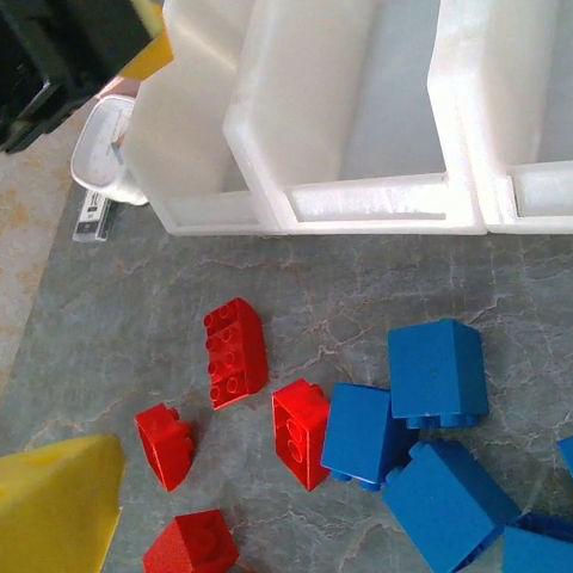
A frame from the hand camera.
For lining up with the blue brick at pixel (450, 506), which lateral direction is correct for the gripper?
Right
Does 85 millimeters of forward motion overshoot the blue brick at pixel (450, 506), in terms of where the gripper's fingertips end up?
Yep
